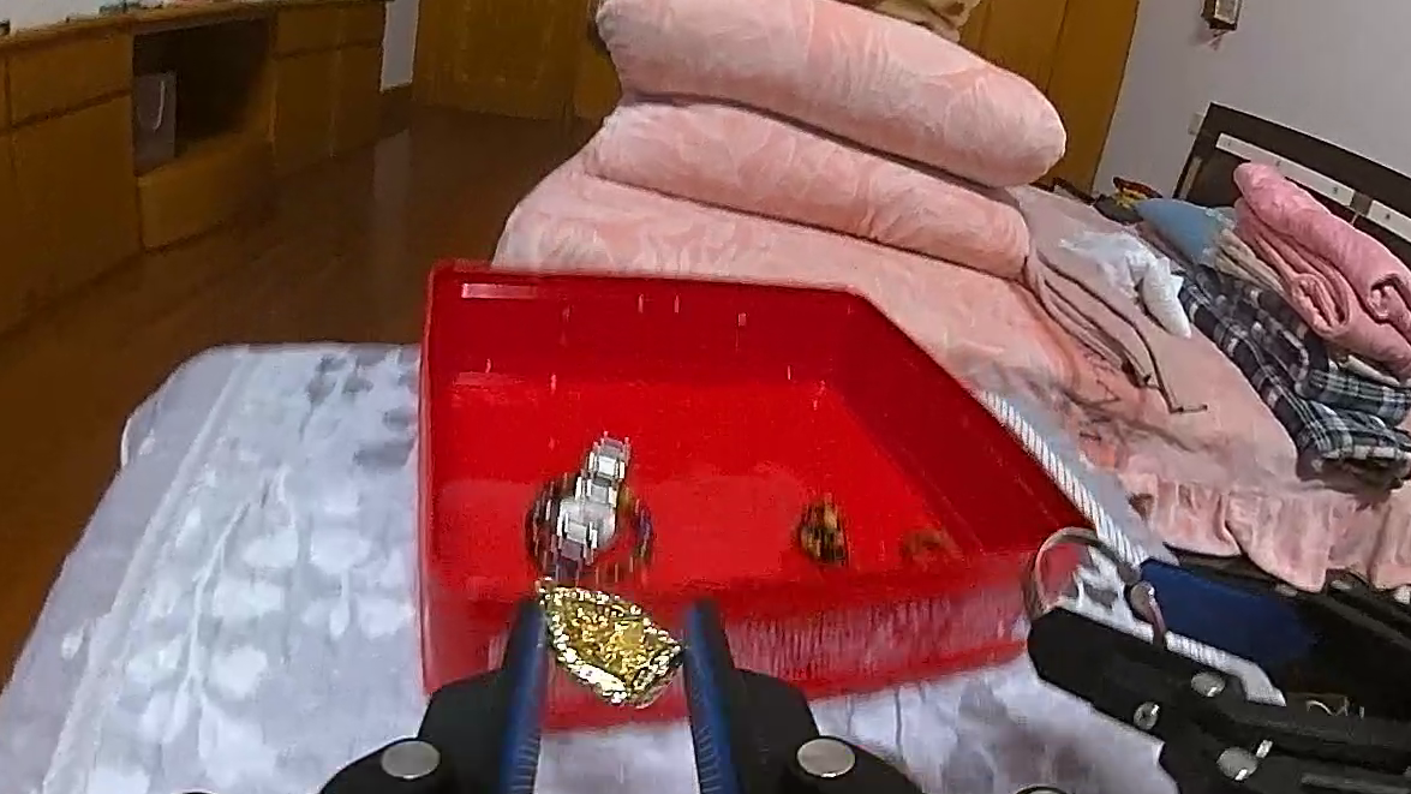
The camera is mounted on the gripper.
- longest dimension the gold pendant seen at column 604, row 638
- approximately 0.029 metres
- To pick up the gold pendant seen at column 604, row 638, how wide is it across?
- approximately 0.016 metres
- Which one is less deep in the scene, the wooden sideboard seen at column 30, row 198 or the gold pendant seen at column 604, row 638?
- the gold pendant
- Estimate how far from the lens the grey leaf-patterned cover seen at column 225, row 638 is.
- approximately 0.227 metres
